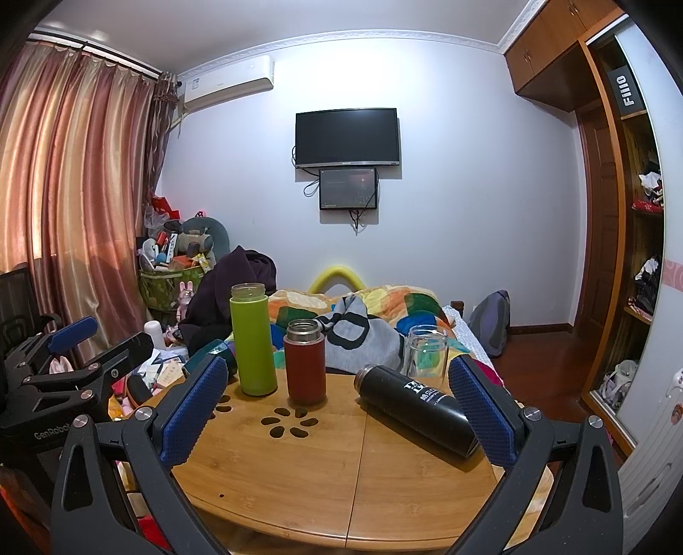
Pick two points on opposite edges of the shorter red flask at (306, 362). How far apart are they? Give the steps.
True size ≈ 5.9 cm
Opposite edges: (285, 364), (325, 362)
Apparent size = sqrt((325 - 285)^2 + (364 - 362)^2) = 40 px
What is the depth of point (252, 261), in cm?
120.6
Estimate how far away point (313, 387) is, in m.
0.37
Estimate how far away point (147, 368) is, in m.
0.73
